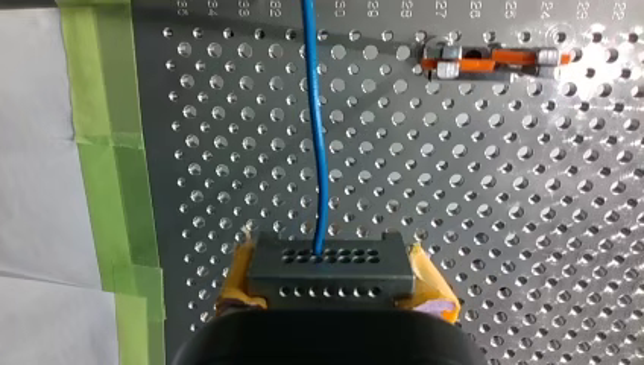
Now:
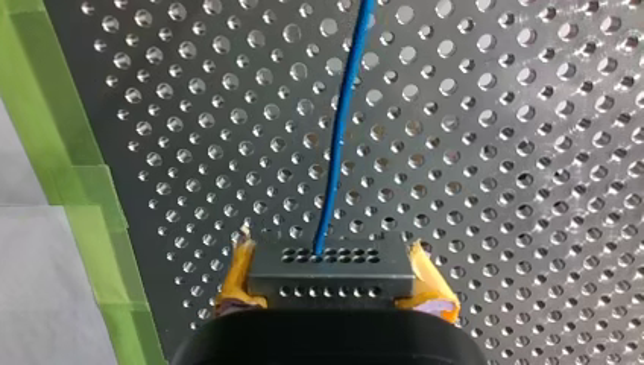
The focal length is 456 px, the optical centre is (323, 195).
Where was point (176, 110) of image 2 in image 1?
[230, 239]
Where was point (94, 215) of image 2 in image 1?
[139, 305]
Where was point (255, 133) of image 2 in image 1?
hidden
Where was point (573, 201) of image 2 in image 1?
[530, 363]
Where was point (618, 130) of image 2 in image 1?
[570, 317]
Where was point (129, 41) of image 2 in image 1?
[206, 184]
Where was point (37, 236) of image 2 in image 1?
[83, 312]
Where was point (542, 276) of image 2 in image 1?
out of view
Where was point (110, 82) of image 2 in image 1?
[181, 209]
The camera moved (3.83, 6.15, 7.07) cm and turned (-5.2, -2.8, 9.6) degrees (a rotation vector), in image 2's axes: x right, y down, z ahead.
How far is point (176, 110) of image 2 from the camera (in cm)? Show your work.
Same point in image 1: (230, 239)
Lens distortion: small
Without the rotation = (230, 239) rotated by (5.2, 2.8, -9.6) degrees = (258, 210)
Disparity in y = 210 - 110 = 100 px
Pixels from centre = 210 - 195 = 15 px
Depth = (focal length · move down - pixels from centre · move ahead) / disparity = (456 · 6.15 - 15 · 7.07) / 100 = (2804.4 - 106.05) / 100 = 2698.35 / 100 = 27.0 cm
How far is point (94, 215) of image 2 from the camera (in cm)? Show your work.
Same point in image 1: (139, 305)
Lens distortion: small
Without the rotation = (139, 305) rotated by (5.2, 2.8, -9.6) degrees = (184, 287)
Disparity in x = 184 - 94 = 90 px
Pixels from centre = 184 - 323 = -139 px
Depth = (focal length · move right - pixels from centre · move ahead) / disparity = (456 · 3.83 - (-139) · 7.07) / 90 = (1746.48 - (-982.73)) / 90 = 2729.21 / 90 = 30.3 cm
